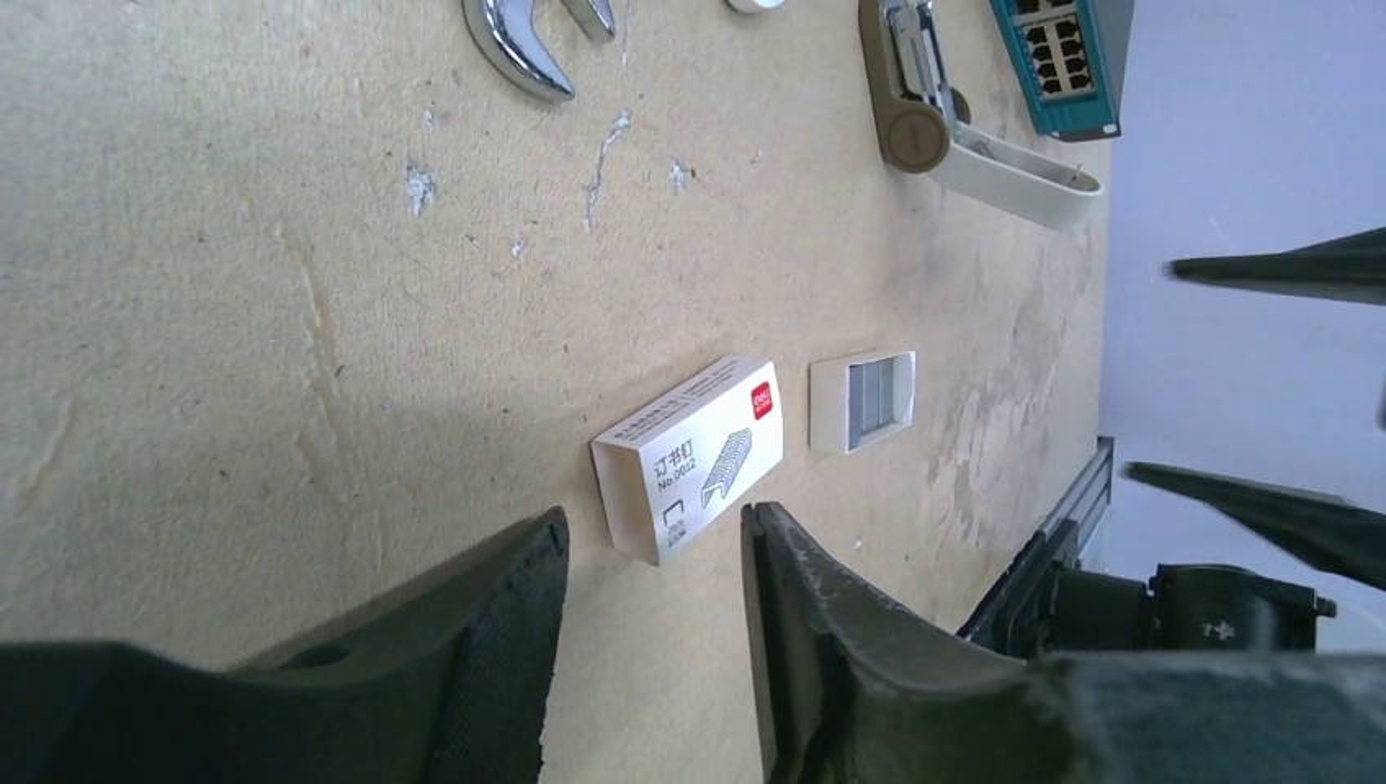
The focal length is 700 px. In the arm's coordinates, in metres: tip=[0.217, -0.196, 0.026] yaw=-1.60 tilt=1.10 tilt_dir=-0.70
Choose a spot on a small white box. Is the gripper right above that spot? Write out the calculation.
Small white box: pixel (695, 448)
Going straight down, the gripper lands at: (638, 512)
Offset right in the image: about 0.016 m
Offset up in the image: about 0.012 m
Image right, in the arm's axes = (cos(yaw), sin(yaw)) = (cos(-1.60), sin(-1.60)) = (-0.029, -1.000)
Image up, in the arm's axes = (-sin(yaw), cos(yaw)) = (1.000, -0.029)
Move = offset right * image right + offset up * image up = 0.016 * (-0.029, -1.000) + 0.012 * (1.000, -0.029) = (0.012, -0.016) m
Goal = tip + move = (0.217, -0.196) + (0.012, -0.016) = (0.229, -0.212) m
Distance to move = sqrt(0.012^2 + (-0.016)^2) = 0.02000 m
Lined up (within 0.02 m)? 0.02000 >= 0.02, so no
